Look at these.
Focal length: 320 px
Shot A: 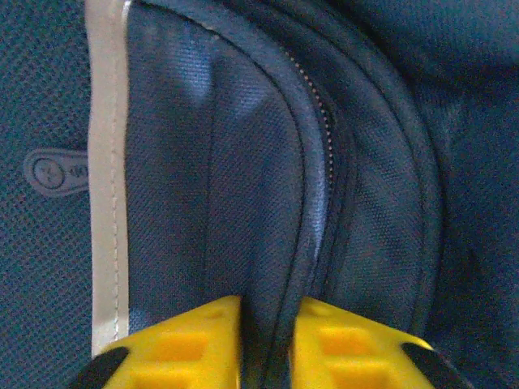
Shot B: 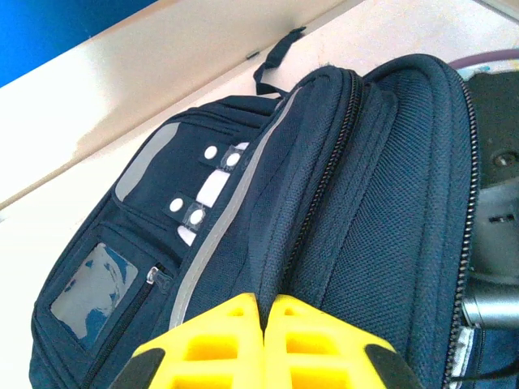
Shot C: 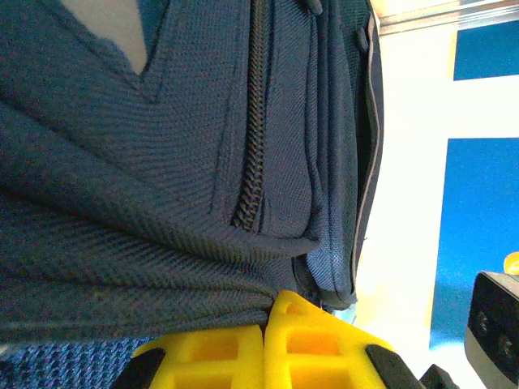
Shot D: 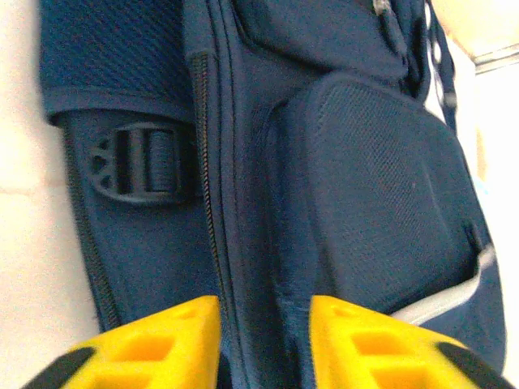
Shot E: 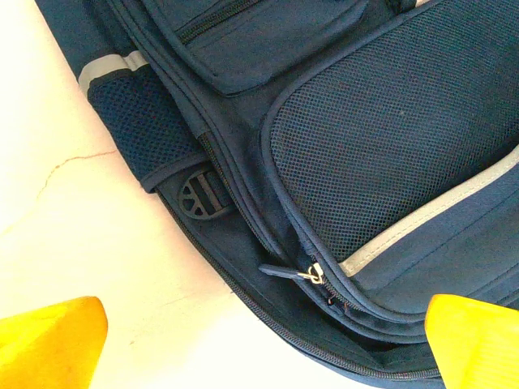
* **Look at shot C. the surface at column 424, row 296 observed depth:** 62.0 cm
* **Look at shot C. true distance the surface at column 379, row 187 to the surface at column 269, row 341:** 66.0 cm
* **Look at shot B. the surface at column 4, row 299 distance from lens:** 39.1 cm
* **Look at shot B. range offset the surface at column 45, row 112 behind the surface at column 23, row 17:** 8.1 cm
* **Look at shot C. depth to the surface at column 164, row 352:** 6.2 cm
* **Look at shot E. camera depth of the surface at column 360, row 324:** 18.8 cm
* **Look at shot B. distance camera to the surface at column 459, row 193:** 9.2 cm
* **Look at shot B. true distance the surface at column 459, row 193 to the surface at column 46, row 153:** 51.2 cm
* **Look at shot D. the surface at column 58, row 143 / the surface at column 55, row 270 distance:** 6.0 cm
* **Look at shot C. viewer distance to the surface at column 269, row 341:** 6.5 cm
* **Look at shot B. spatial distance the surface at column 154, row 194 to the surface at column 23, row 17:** 22.7 cm
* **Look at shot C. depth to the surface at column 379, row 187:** 67.4 cm
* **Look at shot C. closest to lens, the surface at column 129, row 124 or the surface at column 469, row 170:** the surface at column 129, row 124
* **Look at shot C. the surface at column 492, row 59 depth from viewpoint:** 57.6 cm
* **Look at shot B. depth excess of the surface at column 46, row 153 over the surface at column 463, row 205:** 35.9 cm
